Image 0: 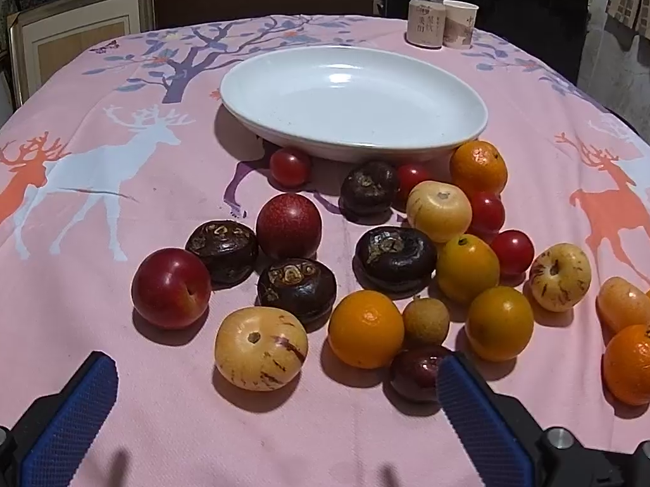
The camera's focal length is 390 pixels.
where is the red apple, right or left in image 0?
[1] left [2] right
[1]
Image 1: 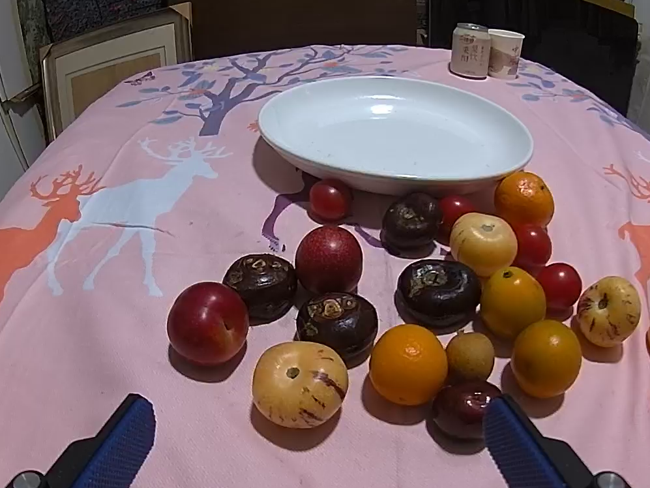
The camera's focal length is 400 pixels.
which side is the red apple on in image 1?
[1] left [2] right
[1]
